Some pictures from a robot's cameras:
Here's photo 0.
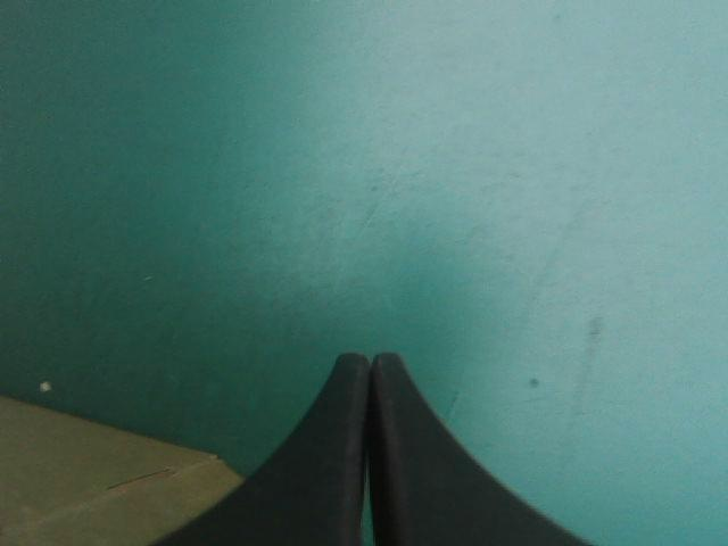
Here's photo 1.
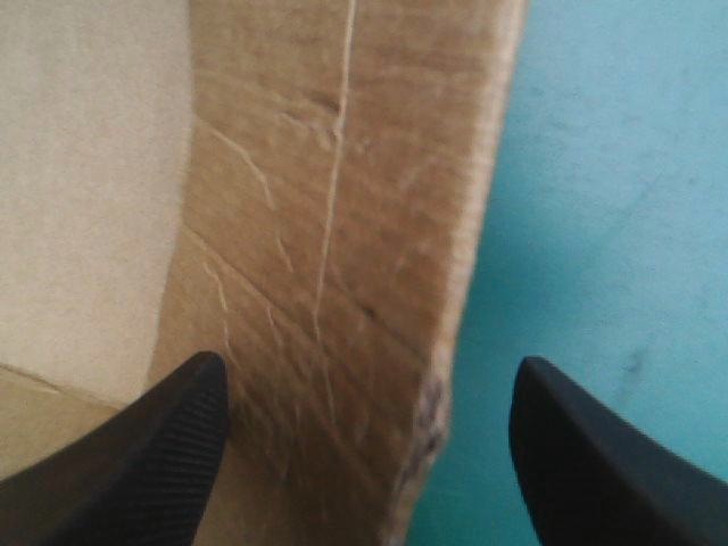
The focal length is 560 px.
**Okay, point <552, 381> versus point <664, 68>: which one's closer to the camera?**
The nearer one is point <552, 381>.

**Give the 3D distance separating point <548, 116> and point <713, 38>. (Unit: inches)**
1.9 inches

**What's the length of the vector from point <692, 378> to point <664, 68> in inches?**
Roughly 3.7 inches.

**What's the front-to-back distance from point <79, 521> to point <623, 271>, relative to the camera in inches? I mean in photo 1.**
The gap is 4.5 inches.

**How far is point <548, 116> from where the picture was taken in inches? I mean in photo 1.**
6.9 inches.

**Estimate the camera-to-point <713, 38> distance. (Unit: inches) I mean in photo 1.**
Estimated at 6.4 inches.

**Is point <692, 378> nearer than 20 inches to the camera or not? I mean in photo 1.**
Yes

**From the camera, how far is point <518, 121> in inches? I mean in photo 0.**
10.2 inches or so.

